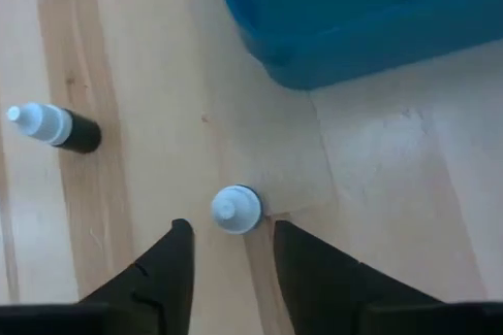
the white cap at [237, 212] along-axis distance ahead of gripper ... 0.6cm
